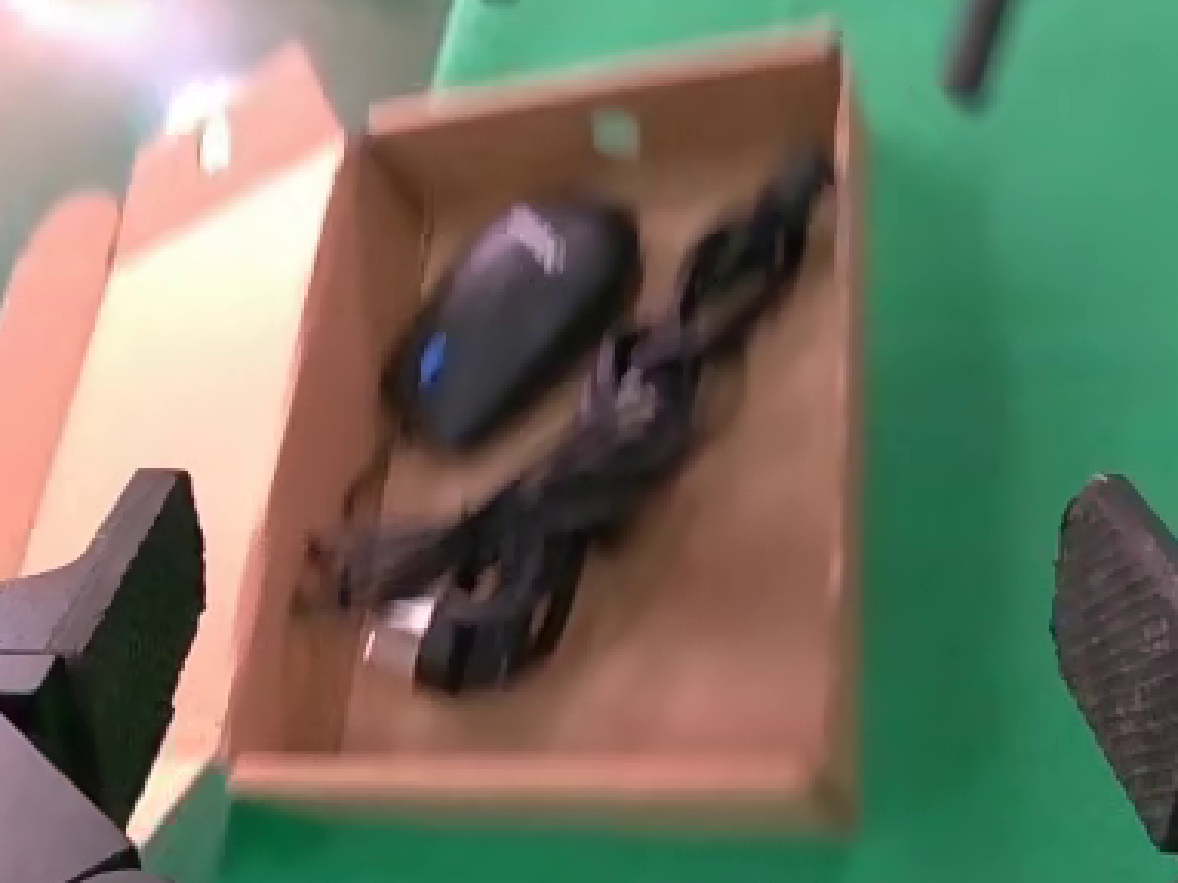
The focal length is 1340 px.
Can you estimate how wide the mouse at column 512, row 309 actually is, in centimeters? Approximately 5.3 centimeters
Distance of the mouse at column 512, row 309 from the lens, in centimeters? Approximately 44.4 centimeters
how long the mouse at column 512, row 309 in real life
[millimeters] Approximately 105 millimeters
